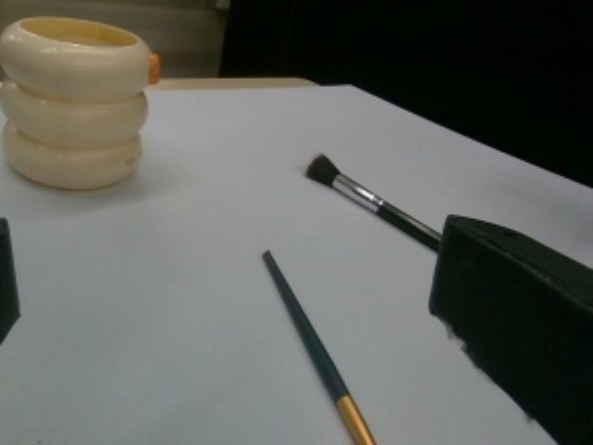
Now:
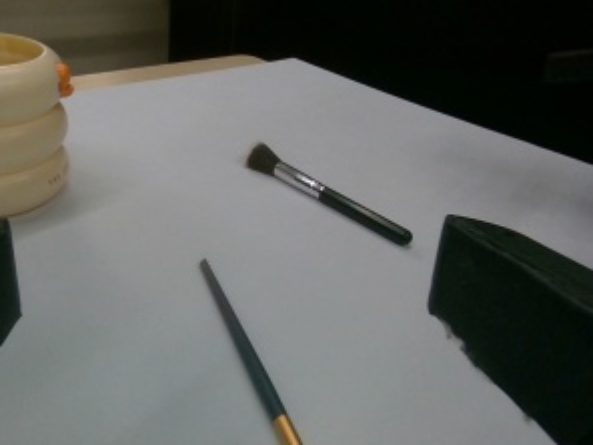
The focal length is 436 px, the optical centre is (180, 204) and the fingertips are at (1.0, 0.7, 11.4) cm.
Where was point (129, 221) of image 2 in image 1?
[194, 209]
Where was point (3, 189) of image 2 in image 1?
[84, 163]
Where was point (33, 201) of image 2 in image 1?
[108, 178]
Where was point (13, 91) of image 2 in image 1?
[108, 71]
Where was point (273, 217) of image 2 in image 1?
[332, 223]
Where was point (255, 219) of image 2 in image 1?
[315, 223]
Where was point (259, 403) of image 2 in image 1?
[321, 383]
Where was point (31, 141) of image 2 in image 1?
[115, 121]
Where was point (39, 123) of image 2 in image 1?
[125, 105]
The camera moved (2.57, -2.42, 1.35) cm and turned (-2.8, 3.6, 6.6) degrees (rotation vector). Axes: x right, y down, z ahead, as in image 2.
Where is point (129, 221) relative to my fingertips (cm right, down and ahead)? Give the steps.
Match in image 1: (194, 209)
Lens distortion: small
Corrected for the turn = (194, 209) rotated by (2.8, -3.6, -6.6) degrees = (166, 188)
Parallax in x = 166 − 129 = 37 px
Pixels from centre = 166 − 180 = -14 px
Depth = (focal length × move right − pixels from centre × move ahead) ÷ parallax = (436 × 2.57 − (-14) × 1.35) ÷ 37 = (1120.52 − (-18.9)) ÷ 37 = 1139.42 ÷ 37 = 30.8 cm
Right of the camera = (x − centre x) × depth ÷ focal length = (129 − 180) × 30.8 ÷ 436 = -3.6 cm
Down from the camera = (y − centre y) × depth ÷ focal length = (221 − 204) × 30.8 ÷ 436 = 1.2 cm
Offset = (right, down, depth) − fingertips = (-3.6, 1.2, 30.8) − (1.0, 0.7, 11.4) = (-4.6, 0.5, 19.4) cm
Between the fingers? no
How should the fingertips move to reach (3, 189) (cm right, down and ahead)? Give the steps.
Match in image 1: (84, 163)
Lens distortion: small
Corrected for the turn = (84, 163) rotated by (2.8, -3.6, -6.6) degrees = (49, 154)
Parallax in x = 49 − 3 = 46 px
Pixels from centre = 49 − 180 = -131 px
Depth = (focal length × move right − pixels from centre × move ahead) ÷ parallax = (436 × 2.57 − (-131) × 1.35) ÷ 46 = (1120.52 − (-176.85)) ÷ 46 = 1297.37 ÷ 46 = 28.2 cm
Right of the camera = (x − centre x) × depth ÷ focal length = (3 − 180) × 28.2 ÷ 436 = -11.4 cm
Down from the camera = (y − centre y) × depth ÷ focal length = (189 − 204) × 28.2 ÷ 436 = -1.0 cm
Offset = (right, down, depth) − fingertips = (-11.4, -1.0, 28.2) − (1.0, 0.7, 11.4) = (-12.4, -1.7, 16.8) cm
Between the fingers? no
